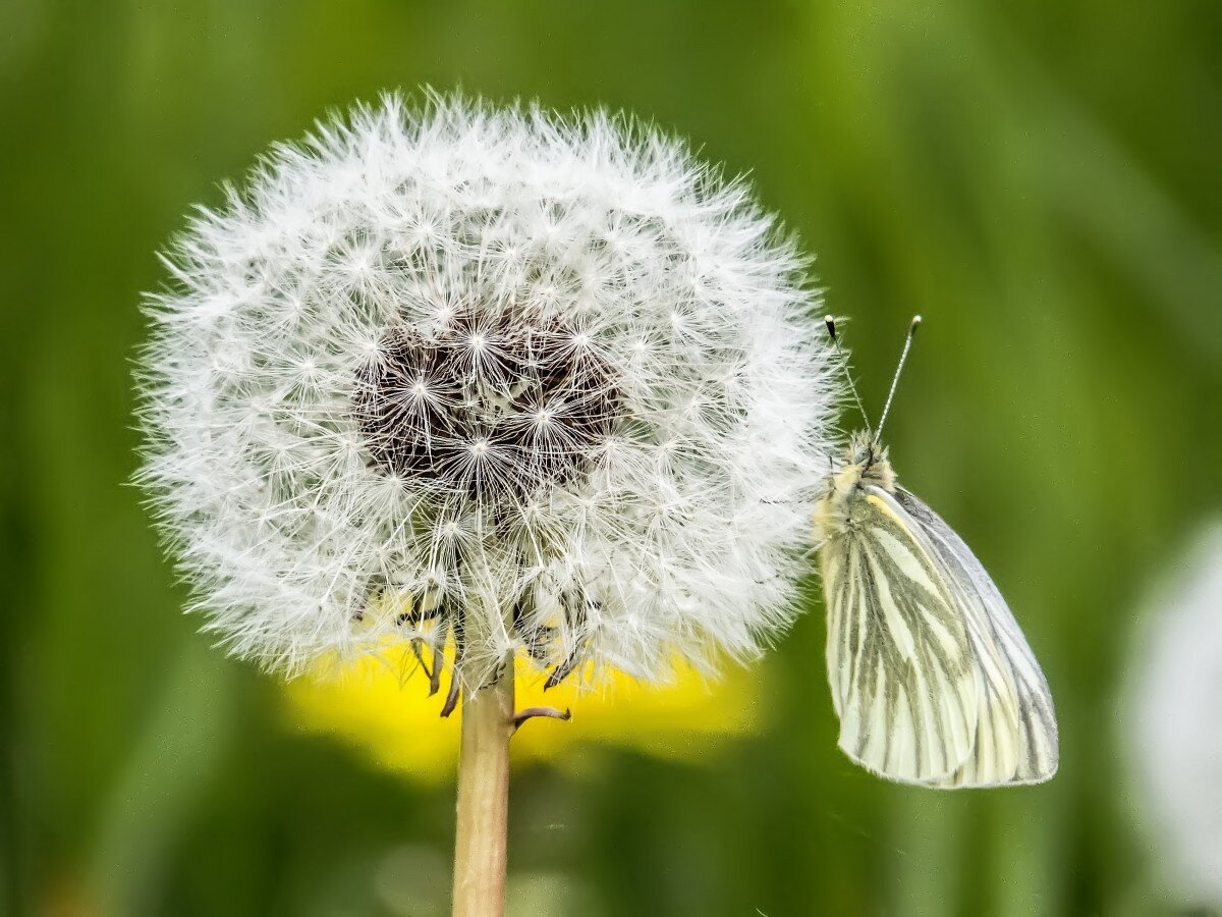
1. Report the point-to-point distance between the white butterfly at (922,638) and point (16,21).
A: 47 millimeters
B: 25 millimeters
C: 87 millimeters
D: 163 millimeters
C
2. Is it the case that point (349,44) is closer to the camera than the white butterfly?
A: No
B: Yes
A
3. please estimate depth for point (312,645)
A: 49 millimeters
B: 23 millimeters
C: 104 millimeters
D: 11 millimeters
C
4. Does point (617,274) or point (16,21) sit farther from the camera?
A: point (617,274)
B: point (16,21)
B
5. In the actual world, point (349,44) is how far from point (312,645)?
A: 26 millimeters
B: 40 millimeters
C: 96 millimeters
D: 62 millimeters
D
